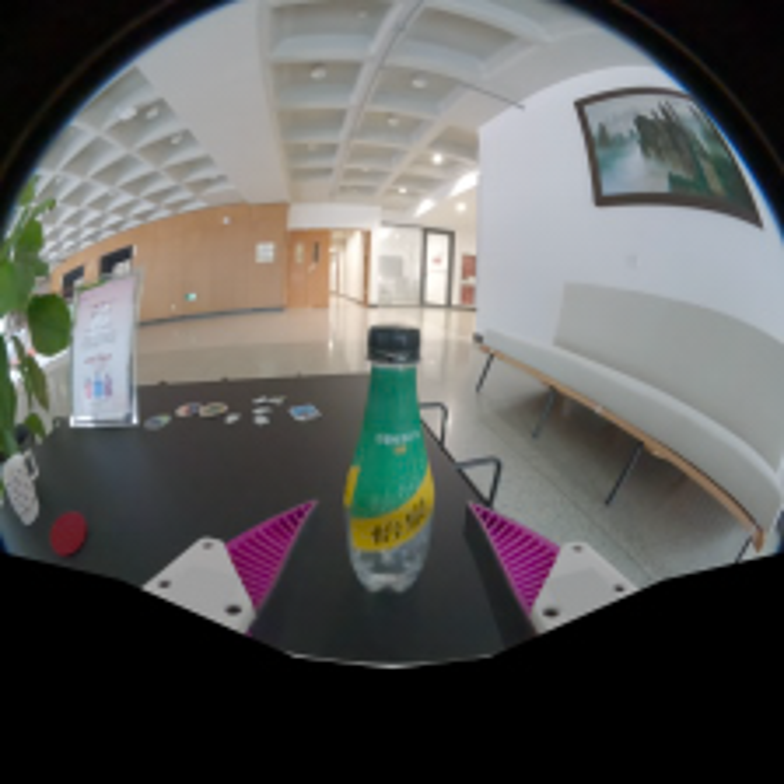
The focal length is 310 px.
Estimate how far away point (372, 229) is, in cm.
706.0
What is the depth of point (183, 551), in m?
0.220
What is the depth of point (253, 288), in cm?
662.3
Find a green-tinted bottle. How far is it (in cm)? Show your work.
Position in the image: (390, 495)
Edges: (355, 458), (425, 458)
Apparent span = 425 - 355 = 70 px
Actual span ~ 4.3 cm
Distance from the camera = focal length * actual span / apparent span = 310 * 4.3 / 70 = 19.0 cm
